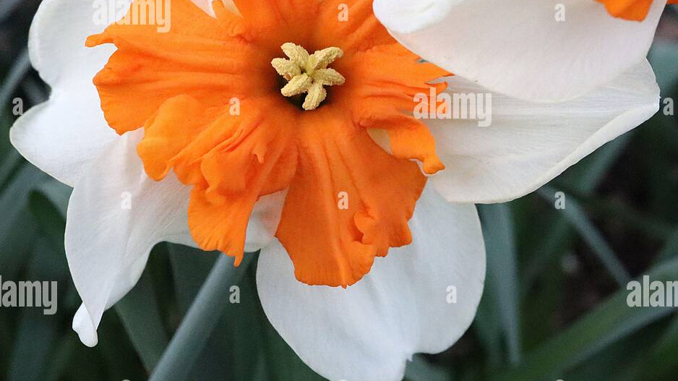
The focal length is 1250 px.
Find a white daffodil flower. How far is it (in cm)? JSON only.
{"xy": [322, 77], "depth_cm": 16.8}
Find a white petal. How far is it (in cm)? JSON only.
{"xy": [527, 4], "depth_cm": 14.6}
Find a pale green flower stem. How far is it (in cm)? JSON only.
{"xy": [188, 341], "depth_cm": 17.7}
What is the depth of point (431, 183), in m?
0.177
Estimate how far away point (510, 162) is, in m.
0.171
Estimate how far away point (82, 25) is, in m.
0.173
